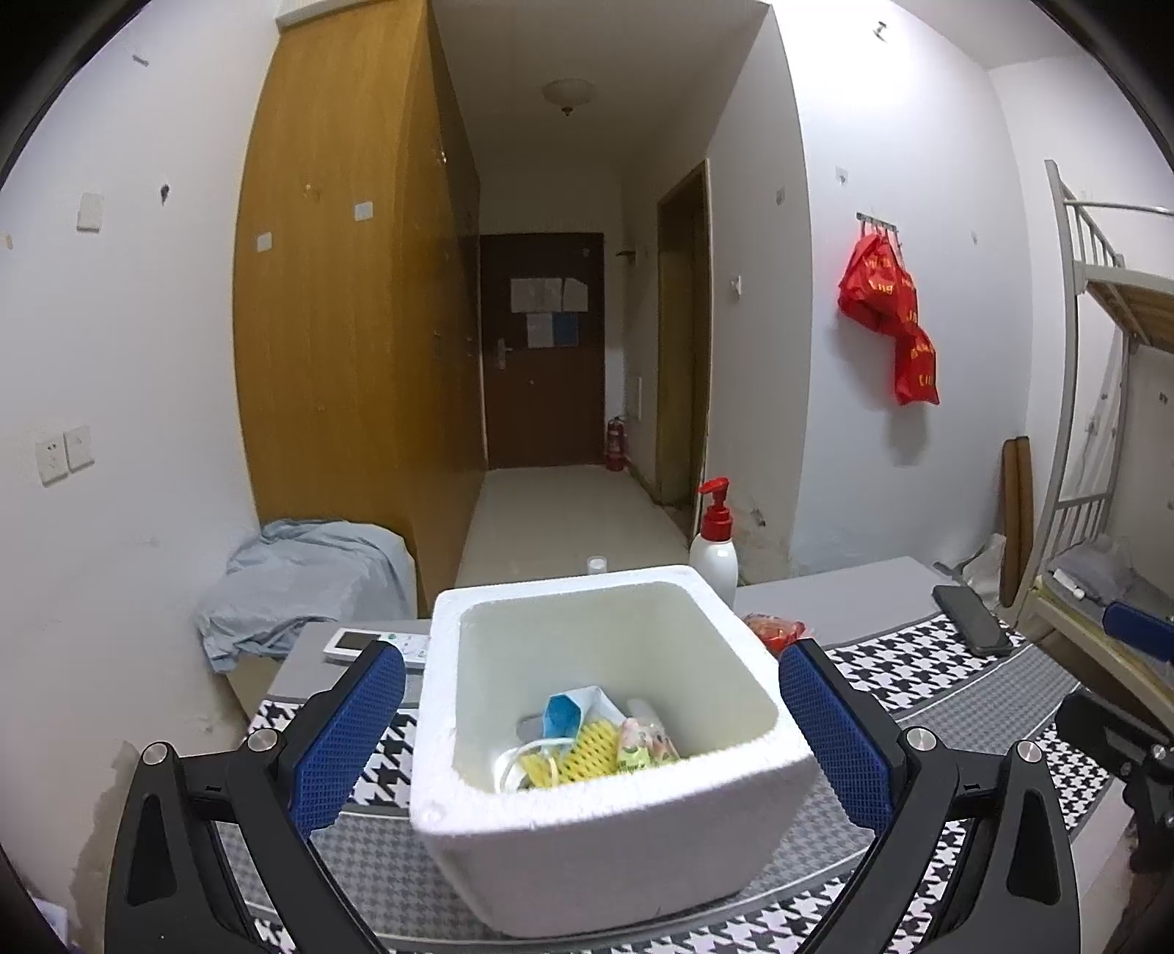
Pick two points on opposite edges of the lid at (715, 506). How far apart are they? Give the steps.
Physical size ≈ 5.4 cm
Endpoints: (714, 478), (717, 542)
Apparent size = √((717 − 714)² + (542 − 478)²) = 64 px
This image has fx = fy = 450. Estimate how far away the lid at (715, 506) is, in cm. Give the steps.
Depth = focal length × physical size / apparent size = 450 × 5.4 / 64 = 38.0 cm
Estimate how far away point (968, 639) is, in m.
0.40
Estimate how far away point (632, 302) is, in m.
3.28
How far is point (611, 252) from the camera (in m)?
3.41
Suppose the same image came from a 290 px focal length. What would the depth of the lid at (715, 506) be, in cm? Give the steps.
Depth = focal length × physical size / apparent size = 290 × 5.4 / 64 = 24.5 cm
